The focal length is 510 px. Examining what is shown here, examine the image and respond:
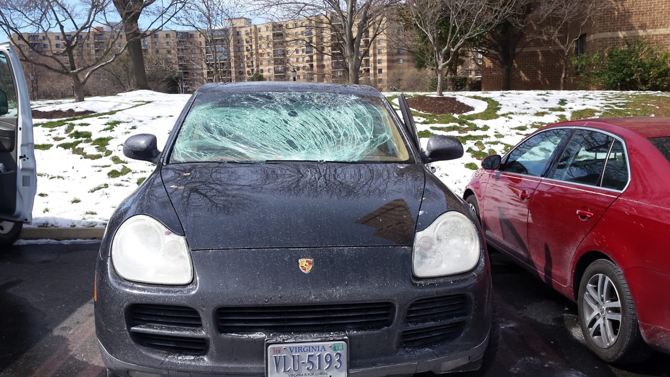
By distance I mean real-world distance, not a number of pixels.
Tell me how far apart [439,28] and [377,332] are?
19.2m

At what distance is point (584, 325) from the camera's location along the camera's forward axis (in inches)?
128

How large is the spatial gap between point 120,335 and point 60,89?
177 ft

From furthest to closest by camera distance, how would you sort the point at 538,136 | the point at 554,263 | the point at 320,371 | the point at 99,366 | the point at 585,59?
the point at 585,59 > the point at 538,136 > the point at 554,263 > the point at 99,366 > the point at 320,371

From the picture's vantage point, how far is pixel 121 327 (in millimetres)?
2092

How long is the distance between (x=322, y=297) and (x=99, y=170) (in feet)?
24.8

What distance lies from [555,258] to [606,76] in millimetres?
19494

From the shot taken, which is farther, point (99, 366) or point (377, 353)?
point (99, 366)

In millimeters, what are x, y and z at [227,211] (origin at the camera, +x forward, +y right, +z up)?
(2367, -500, -107)

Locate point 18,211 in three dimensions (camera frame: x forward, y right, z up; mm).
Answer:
(4852, -3018, -218)

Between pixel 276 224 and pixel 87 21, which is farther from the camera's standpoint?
pixel 87 21

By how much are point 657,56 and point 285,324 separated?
2367cm

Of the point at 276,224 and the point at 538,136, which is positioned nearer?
the point at 276,224

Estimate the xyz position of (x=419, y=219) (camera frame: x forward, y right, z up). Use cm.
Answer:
(239, 39, -15)

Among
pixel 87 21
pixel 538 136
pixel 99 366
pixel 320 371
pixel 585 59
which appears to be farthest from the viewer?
pixel 585 59

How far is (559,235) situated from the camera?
3.53 m

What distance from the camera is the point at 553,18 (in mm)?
24094

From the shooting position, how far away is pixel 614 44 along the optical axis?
22172 millimetres

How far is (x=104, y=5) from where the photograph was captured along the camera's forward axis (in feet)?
48.0

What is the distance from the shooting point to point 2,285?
4426mm

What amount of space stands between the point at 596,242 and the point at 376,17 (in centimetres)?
1331

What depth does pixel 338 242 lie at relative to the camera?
2.22m

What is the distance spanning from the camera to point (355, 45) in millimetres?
15633
